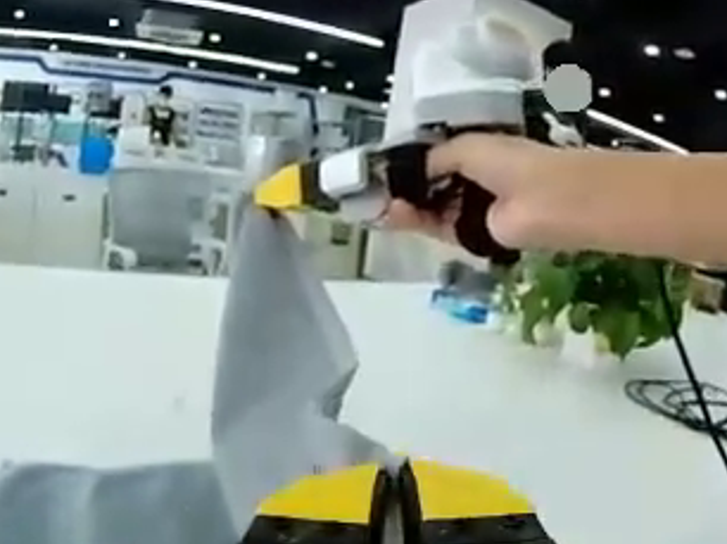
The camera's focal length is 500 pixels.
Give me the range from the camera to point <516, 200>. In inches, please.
About 10 in.

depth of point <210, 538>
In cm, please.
About 36 cm.

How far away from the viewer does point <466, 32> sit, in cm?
About 27 cm.

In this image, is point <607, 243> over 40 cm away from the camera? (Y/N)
N.

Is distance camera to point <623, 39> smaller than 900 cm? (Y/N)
Y.

